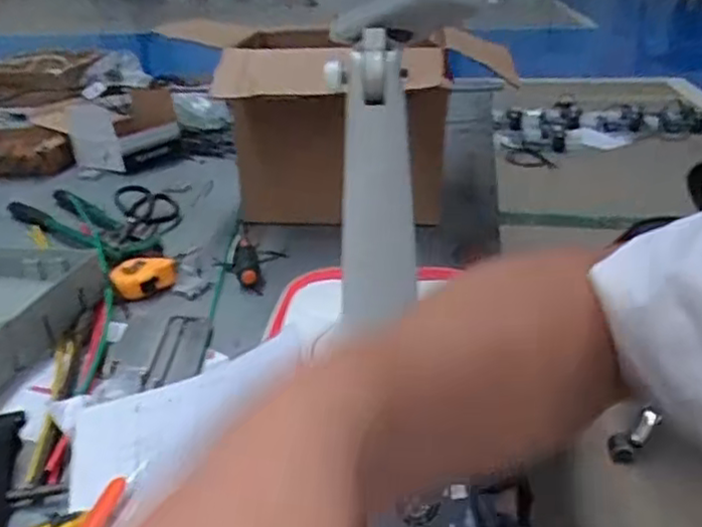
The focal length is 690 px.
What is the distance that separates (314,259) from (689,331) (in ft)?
2.233

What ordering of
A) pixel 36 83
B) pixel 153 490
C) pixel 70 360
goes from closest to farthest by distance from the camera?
1. pixel 153 490
2. pixel 70 360
3. pixel 36 83

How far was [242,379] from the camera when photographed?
60.4cm

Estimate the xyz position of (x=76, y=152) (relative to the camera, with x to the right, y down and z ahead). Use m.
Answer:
(-0.532, -0.216, 1.345)

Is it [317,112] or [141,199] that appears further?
[141,199]

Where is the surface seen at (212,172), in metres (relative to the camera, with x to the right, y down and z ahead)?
(-0.268, -0.176, 1.341)

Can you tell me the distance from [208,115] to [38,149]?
35.2 cm

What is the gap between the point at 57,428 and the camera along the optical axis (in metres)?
0.614

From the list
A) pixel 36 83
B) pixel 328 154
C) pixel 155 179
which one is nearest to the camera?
pixel 328 154

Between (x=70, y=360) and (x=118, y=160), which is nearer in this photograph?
(x=70, y=360)

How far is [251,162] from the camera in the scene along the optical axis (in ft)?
3.439

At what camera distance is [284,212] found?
117.2cm

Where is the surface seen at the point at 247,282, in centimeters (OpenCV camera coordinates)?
(-12.9, 2.3, 86.7)

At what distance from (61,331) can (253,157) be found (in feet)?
1.298

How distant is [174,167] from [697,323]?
1.168 meters

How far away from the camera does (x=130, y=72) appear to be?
1.800 m

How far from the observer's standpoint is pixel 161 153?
1.387m

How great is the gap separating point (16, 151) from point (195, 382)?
878mm

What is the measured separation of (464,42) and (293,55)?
0.259 metres

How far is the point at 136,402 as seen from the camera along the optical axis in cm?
61.5

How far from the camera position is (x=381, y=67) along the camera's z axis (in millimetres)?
543

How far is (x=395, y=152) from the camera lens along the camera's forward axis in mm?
594
